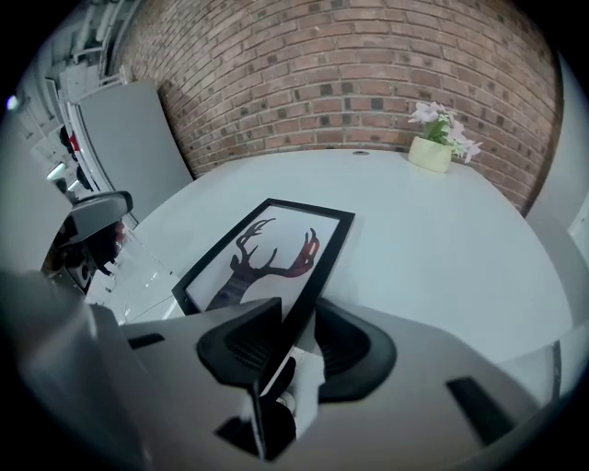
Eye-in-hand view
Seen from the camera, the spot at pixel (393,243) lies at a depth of 0.15 metres.
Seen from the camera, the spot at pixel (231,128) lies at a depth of 0.58 metres.
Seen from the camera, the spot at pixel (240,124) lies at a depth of 0.55 metres.
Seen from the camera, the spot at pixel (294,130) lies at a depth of 0.51 metres.
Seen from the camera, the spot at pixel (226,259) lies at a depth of 0.15 metres.
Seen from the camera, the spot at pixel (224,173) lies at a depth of 0.52 metres.
